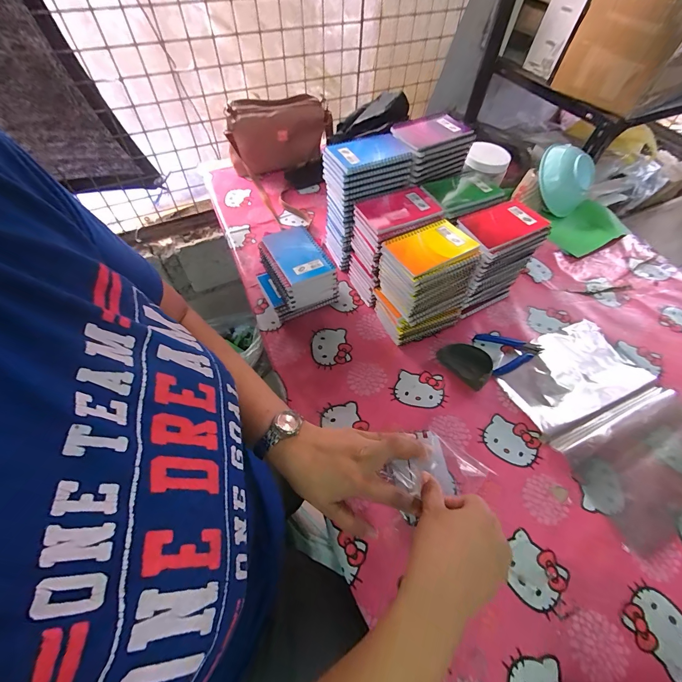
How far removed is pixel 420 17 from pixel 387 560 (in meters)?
1.266

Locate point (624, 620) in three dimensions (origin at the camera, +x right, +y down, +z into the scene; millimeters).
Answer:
(340, 336, 390)

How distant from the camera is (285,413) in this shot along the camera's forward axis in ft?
1.160

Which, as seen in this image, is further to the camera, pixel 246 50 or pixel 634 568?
pixel 246 50

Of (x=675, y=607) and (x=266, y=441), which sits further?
(x=675, y=607)

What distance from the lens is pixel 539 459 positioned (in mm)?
494

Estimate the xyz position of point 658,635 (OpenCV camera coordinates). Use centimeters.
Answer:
(37.4, 34.8, 38.3)

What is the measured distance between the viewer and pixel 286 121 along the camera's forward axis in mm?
803

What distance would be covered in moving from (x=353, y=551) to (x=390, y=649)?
22.2cm

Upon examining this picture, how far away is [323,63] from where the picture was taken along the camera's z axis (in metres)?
0.868

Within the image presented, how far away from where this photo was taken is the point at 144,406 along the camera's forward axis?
0.707ft

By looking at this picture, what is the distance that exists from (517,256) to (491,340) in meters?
0.156

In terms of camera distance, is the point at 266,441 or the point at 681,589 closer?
the point at 266,441

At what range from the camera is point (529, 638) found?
37.9 cm

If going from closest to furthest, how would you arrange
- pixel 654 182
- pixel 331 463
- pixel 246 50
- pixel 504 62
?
1. pixel 331 463
2. pixel 246 50
3. pixel 504 62
4. pixel 654 182

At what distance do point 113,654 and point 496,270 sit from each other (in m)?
0.621

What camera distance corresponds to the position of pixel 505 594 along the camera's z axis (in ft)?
1.311

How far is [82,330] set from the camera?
0.200 metres

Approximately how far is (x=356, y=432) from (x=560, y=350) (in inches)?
18.24

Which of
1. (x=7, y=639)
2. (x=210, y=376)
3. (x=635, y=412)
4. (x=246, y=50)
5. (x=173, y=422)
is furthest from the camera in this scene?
(x=246, y=50)

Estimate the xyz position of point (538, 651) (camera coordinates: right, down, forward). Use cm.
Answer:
(22.7, 35.8, 37.4)

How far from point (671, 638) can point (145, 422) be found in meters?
0.619

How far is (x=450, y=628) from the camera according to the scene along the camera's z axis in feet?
0.741
